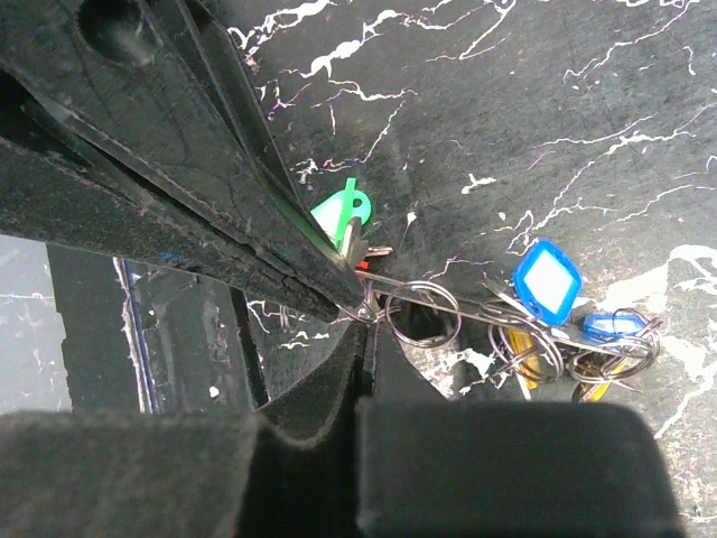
How far from the camera would you say the spot at pixel (70, 124) is, in millimetres?
70 mm
The spot at pixel (696, 331) — depth, in millimetres?
185 mm
how far away is the spot at pixel (241, 247) from the camera in this shot
In millimetres, please.
98 mm
Compared with the spot at pixel (575, 349), is the spot at pixel (272, 360) farther from the camera? Return a boolean.
true
